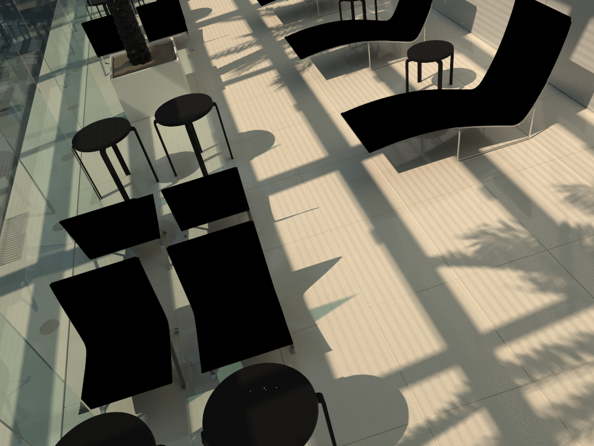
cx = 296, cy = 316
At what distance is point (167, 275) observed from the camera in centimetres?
506

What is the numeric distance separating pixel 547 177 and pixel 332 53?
439 centimetres

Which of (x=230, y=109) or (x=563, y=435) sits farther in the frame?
(x=230, y=109)

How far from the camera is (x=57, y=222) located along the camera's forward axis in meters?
5.40

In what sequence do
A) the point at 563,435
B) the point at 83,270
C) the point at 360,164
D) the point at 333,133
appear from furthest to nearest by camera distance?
the point at 333,133 > the point at 360,164 > the point at 83,270 > the point at 563,435

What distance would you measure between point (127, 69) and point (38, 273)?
422cm

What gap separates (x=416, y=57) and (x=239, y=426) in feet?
17.2

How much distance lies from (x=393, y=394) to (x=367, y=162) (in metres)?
3.09

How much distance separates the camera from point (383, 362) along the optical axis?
12.9 ft

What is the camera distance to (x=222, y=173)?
14.9 feet

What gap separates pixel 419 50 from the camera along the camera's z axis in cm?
622

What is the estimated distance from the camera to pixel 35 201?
4980 mm

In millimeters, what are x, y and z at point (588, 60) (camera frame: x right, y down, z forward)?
(3195, -2809, 5544)

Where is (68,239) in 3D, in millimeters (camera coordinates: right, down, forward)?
(-2513, -854, 5568)

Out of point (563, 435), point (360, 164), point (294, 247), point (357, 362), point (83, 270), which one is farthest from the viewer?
point (360, 164)

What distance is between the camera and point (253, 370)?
3.12 metres

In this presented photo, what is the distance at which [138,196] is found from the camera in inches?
242

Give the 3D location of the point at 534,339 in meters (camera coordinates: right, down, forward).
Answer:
(1.79, 0.17, 3.81)

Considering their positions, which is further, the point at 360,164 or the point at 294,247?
the point at 360,164

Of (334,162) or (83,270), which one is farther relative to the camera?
(334,162)

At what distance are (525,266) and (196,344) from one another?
290 cm

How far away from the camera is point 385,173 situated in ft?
18.2

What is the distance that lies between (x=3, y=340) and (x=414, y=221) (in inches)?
144
